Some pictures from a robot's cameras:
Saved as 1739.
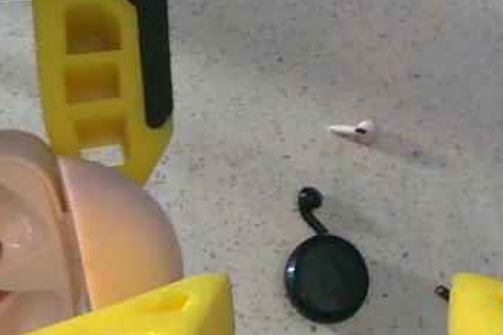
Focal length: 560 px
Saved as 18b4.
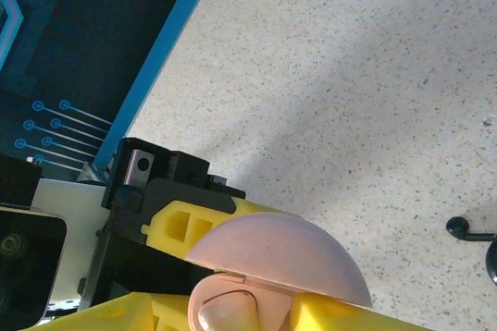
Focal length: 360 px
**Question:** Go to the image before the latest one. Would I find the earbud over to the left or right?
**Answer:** right

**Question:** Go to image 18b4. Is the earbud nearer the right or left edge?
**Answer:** right

